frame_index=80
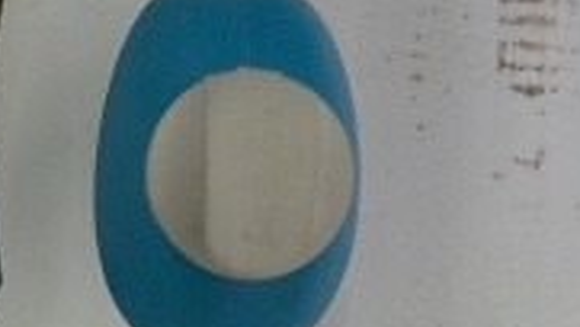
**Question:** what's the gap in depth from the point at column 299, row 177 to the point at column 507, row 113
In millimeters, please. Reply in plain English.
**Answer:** 222 millimeters behind.

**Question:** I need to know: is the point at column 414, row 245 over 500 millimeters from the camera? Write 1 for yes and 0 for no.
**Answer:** 0

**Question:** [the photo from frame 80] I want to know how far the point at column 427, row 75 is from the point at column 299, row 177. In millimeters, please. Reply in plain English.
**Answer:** My estimate is 228 millimeters.

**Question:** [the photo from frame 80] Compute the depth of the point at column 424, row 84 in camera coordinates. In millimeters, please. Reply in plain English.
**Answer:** The depth is 317 millimeters.

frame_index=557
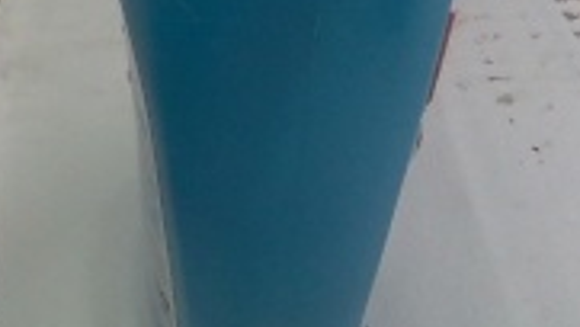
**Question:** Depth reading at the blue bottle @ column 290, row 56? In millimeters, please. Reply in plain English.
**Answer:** Around 76 millimeters.

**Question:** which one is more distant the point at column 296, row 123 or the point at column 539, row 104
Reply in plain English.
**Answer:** Farther: the point at column 539, row 104

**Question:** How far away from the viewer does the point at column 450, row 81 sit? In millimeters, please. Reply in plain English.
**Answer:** Looks like 249 millimeters.

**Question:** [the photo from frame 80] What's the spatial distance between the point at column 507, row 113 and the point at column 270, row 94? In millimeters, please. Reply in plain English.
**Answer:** 237 millimeters or so.

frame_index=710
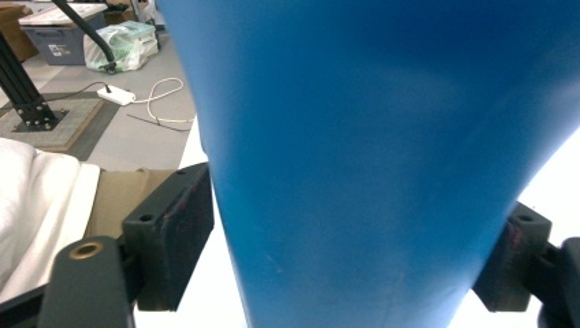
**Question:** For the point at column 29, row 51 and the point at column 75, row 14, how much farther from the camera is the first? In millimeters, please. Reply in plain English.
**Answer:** That's about 319 millimeters.

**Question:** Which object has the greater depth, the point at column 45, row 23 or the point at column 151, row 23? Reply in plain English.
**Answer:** Looks like the point at column 151, row 23.

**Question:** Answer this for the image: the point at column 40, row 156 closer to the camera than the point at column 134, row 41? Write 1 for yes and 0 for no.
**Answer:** 1

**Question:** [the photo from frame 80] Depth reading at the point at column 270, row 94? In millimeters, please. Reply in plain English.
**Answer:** Depth: 110 millimeters.

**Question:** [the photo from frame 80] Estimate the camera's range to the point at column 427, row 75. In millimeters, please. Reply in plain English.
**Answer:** Estimated at 318 millimeters.

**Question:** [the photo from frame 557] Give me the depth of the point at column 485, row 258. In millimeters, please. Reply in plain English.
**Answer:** It's 205 millimeters away.

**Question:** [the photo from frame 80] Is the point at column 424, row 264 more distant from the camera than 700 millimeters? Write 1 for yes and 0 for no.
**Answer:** 0

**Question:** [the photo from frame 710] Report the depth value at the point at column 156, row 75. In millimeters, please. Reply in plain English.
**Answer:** The depth is 1771 millimeters.

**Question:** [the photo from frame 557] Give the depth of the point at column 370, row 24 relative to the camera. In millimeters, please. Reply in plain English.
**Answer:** Around 75 millimeters.

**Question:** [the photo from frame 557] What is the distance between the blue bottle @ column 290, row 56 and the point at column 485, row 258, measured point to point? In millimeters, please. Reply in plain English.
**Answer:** approx 145 millimeters

